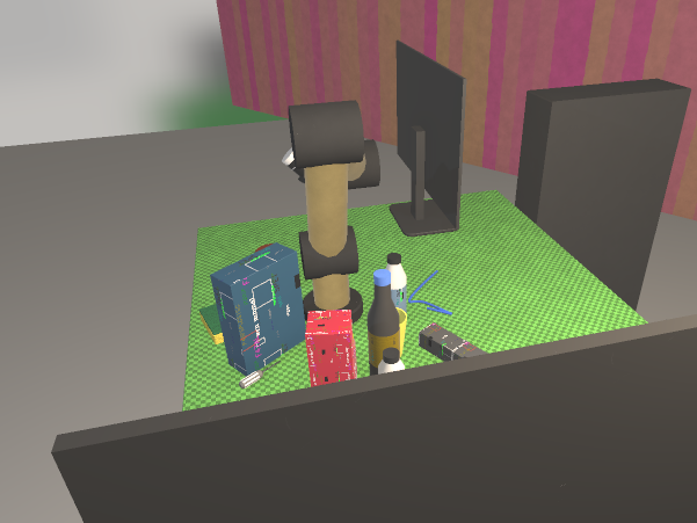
In camera coordinates, the box at column 329, row 346 has a depth of 88 centimeters.
From the bottle at column 382, row 320 to the spot at column 374, row 367 it is 11 centimeters.
The depth at the bottle at column 382, row 320 is 97 centimeters.
The real-world distance between the spot at column 254, row 324 and the box at column 329, row 346 is approximately 23 centimeters.
The depth of the monitor at column 432, row 142 is 145 centimeters.
When the spot at column 374, row 367 and the spot at column 418, row 184 are compared by distance to the camera, the closer is the spot at column 374, row 367.
Taking depth into account, the spot at column 350, row 305 and the monitor at column 432, row 142 are 53 centimeters apart.
